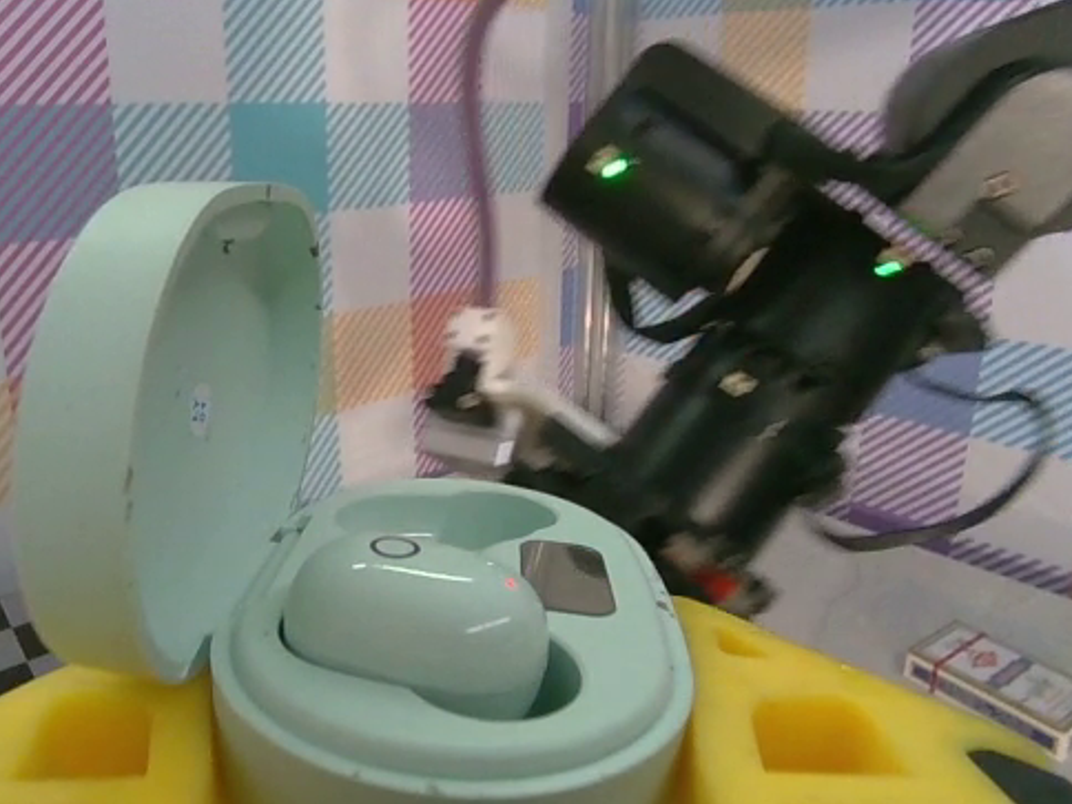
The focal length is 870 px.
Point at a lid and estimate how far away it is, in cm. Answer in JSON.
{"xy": [167, 402], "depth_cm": 7.2}
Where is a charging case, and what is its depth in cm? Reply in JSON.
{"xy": [162, 534], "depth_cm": 6.8}
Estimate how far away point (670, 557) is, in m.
0.24
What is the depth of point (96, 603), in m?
0.06
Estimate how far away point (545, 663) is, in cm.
6.7
